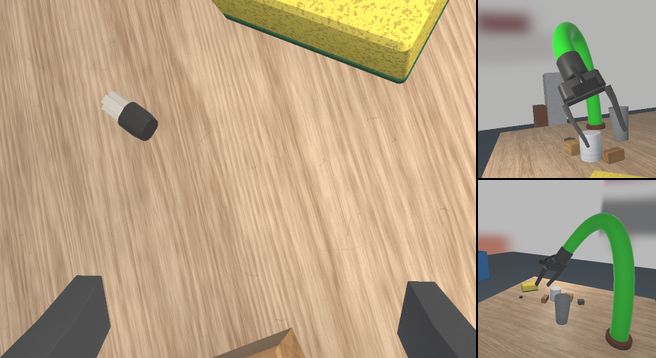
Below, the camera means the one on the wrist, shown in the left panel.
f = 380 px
Depth estimate for pixel (142, 288), please. Answer in mm. Tell me briefly.
Answer:
Its depth is about 206 millimetres.
Give me the depth of the plug near (130, 116). Answer in mm. Tell me briefly.
Answer:
That's 203 millimetres.
How far off is pixel (98, 199) from whoever took this picture? Answer in mm. Tell me briefly.
Answer:
Depth: 221 millimetres.
Which one is less deep in the scene, pixel (168, 301) or pixel (327, 308)? Tell me briefly.
Answer:
Pixel (327, 308) is nearer.
Determine the distance from the plug near (130, 116) to pixel (216, 327). Answer in mm. Tell me briefly.
Answer:
Straight line: 116 millimetres.
Depth estimate for pixel (104, 238), please. Answer in mm. Tell me briefly.
Answer:
Roughly 217 millimetres from the viewpoint.
